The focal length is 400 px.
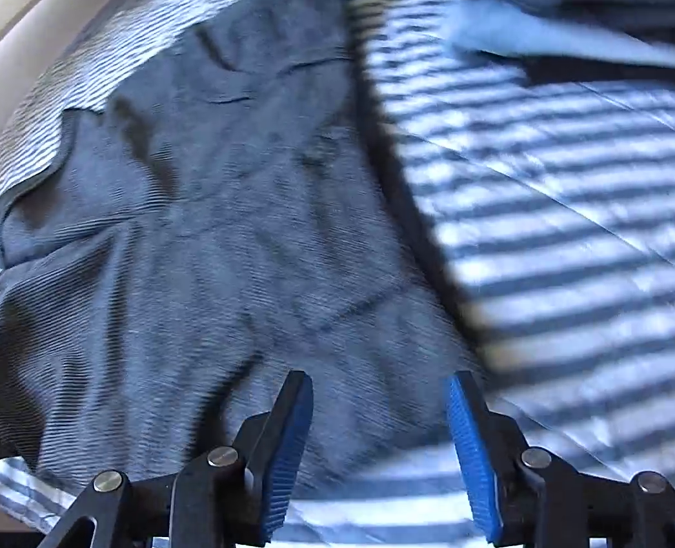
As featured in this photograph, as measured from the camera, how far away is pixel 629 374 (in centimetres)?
13.2

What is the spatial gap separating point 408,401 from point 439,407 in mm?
13

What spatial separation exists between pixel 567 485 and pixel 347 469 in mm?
112

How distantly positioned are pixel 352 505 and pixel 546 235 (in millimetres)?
153

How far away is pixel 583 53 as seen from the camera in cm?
18.6

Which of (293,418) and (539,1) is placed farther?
(539,1)

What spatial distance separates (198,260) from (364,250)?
0.337 feet

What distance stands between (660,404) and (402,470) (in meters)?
0.117

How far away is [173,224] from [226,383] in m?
0.122

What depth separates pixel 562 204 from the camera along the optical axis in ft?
0.572

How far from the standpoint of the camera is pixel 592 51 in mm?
181

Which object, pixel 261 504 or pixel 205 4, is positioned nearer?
pixel 261 504

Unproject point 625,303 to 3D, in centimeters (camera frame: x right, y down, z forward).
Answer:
(12.9, 1.3, 14.4)

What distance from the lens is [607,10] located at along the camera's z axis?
0.492ft

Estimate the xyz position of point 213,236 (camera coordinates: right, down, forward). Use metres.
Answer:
(-0.074, -0.022, 0.229)

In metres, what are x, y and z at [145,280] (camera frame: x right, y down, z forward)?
(-0.121, 0.004, 0.230)

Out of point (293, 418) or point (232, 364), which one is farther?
point (232, 364)

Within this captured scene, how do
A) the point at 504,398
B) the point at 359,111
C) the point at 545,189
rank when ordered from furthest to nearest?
1. the point at 359,111
2. the point at 545,189
3. the point at 504,398

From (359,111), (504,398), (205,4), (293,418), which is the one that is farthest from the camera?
(205,4)

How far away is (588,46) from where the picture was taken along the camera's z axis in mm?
179

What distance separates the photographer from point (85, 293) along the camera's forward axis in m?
0.241

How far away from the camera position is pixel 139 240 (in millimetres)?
247

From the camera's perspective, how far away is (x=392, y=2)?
29.8cm
